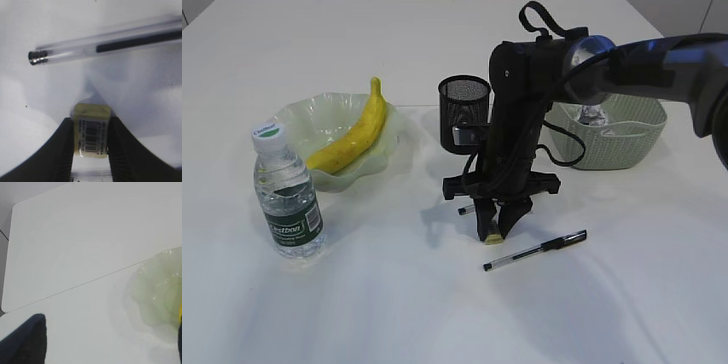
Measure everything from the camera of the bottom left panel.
Lateral offset direction of the plate at <156, 299> relative to the TCP: left or right? Tell me briefly. With the gripper as reference, the plate at <156, 299> sits to the right.
Is the plate at <156, 299> beyond where the jaws end up after a 50 cm advance along their pointing direction? No
